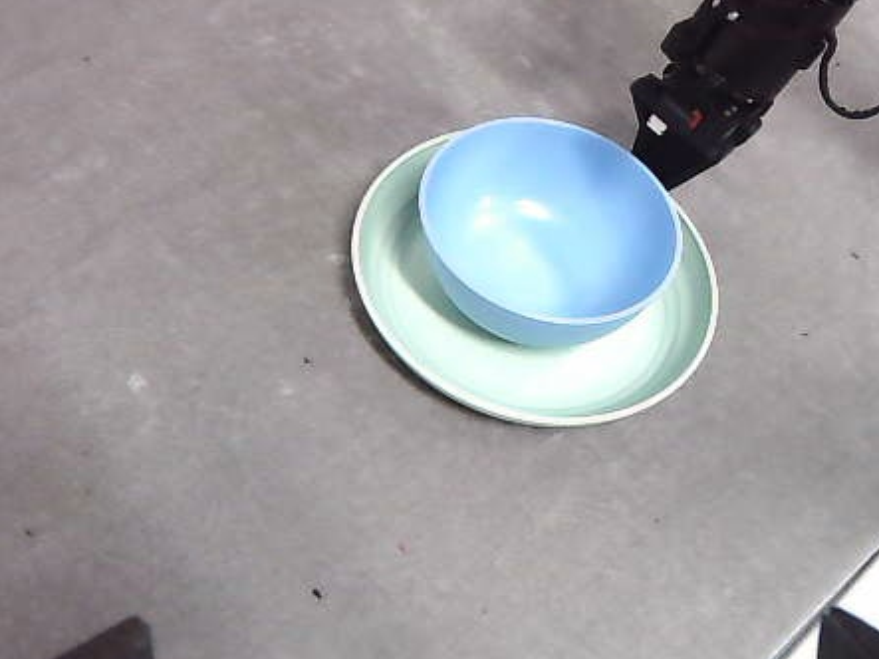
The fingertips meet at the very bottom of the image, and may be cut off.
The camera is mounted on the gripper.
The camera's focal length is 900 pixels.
Laterally, the bowl at [550, 231] lies away from the gripper tips by 3 cm to the right.
The green plate at [608, 380] is located 37 cm from the end effector's fingertips.
To be level with the bowl at [550, 231], the gripper must still advance 41 cm.
